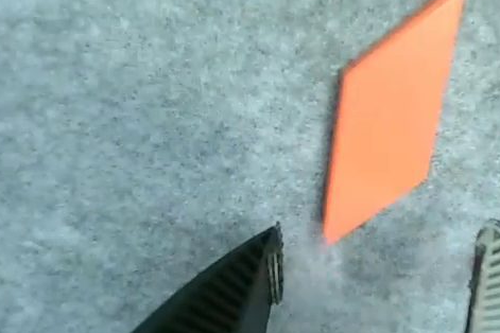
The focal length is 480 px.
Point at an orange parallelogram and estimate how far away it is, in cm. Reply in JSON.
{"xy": [393, 87], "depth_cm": 12.1}
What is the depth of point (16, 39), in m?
0.121
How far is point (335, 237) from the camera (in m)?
0.138
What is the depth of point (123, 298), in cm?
14.9
